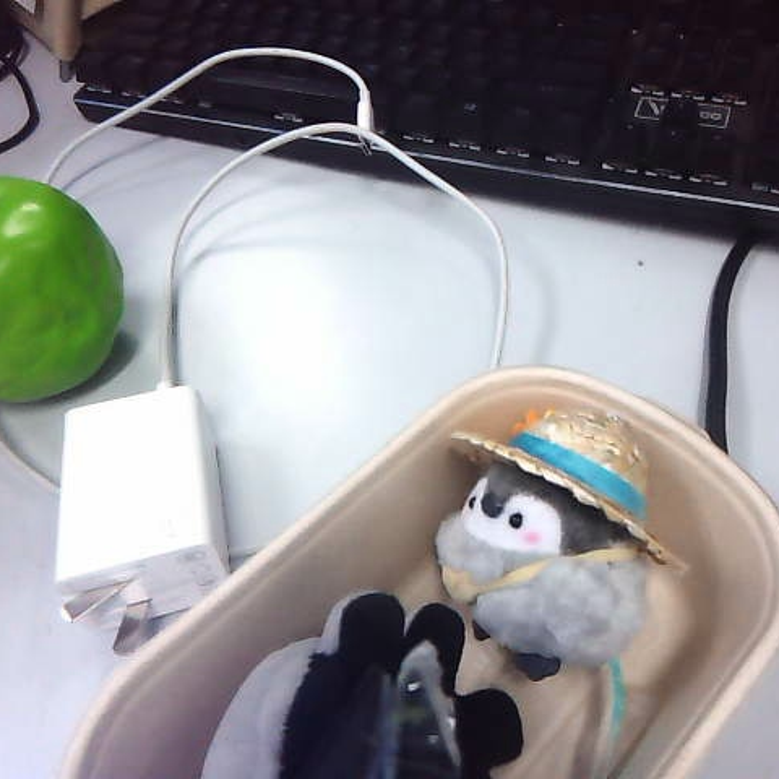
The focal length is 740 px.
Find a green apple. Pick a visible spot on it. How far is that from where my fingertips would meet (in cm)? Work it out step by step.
Where the fingertips would meet: at (391, 674), depth ≈ 9.6 cm
Green apple: at (26, 276), depth ≈ 24.8 cm
Forward = object depth - fingertip depth = 24.8 - 9.6 = 15.2 cm
Right of the fingertips ≈ -13.6 cm
Down from the fingertips ≈ -7.4 cm
Distance = √(forward² + right² + down²) = √(15.2² + (-13.6)² + (-7.4)²) = 21.7 cm
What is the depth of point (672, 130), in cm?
33.1
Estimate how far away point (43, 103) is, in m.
0.431
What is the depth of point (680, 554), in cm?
22.2
